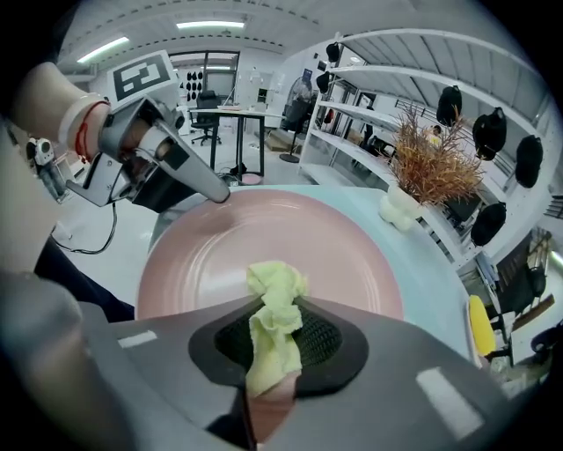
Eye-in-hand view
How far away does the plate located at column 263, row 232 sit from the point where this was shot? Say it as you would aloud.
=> Sixteen centimetres
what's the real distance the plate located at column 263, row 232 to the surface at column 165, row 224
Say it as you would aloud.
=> Thirteen centimetres
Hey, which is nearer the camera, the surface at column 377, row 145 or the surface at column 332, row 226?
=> The surface at column 332, row 226
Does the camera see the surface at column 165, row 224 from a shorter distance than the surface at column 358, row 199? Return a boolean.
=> True
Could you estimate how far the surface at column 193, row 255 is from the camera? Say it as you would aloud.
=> Twelve centimetres
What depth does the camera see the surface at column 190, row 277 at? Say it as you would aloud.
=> Eleven centimetres
